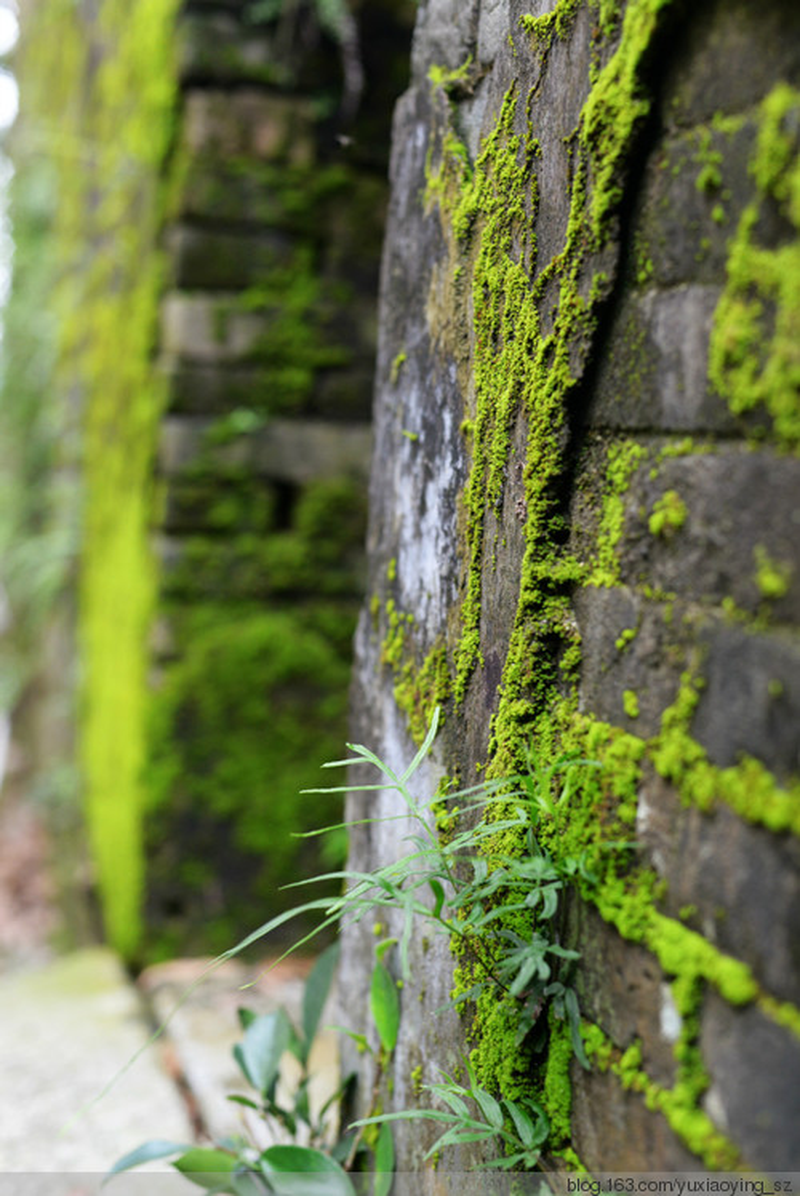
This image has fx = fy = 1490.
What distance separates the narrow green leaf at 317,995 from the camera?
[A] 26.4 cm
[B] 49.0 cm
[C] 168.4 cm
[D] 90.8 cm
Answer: [D] 90.8 cm
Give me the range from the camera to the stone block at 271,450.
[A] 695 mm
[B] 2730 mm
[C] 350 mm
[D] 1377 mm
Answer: [D] 1377 mm
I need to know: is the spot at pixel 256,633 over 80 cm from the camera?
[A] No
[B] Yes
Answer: [B] Yes
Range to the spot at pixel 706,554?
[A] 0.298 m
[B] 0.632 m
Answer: [B] 0.632 m
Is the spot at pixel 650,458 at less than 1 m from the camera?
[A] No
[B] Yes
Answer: [B] Yes
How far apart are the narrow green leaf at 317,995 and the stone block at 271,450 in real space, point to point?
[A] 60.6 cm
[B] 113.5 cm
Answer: [A] 60.6 cm
